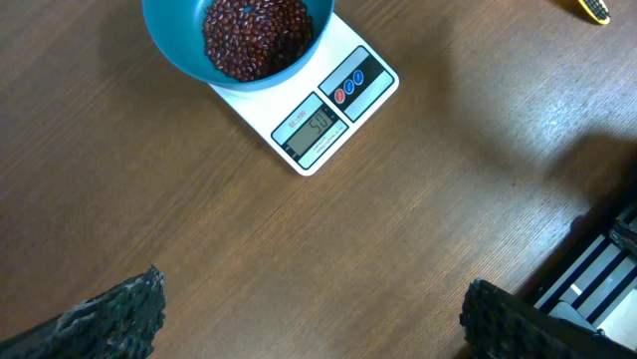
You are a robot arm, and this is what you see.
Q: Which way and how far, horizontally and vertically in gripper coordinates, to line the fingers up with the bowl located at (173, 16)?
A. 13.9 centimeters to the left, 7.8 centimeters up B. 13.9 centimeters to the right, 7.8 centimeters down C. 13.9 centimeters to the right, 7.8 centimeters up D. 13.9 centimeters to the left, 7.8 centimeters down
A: A
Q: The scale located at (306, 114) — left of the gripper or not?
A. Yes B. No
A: A
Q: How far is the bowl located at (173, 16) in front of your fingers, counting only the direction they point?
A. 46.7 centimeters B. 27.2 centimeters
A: B
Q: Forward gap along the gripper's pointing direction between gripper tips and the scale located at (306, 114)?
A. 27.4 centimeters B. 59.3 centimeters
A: A
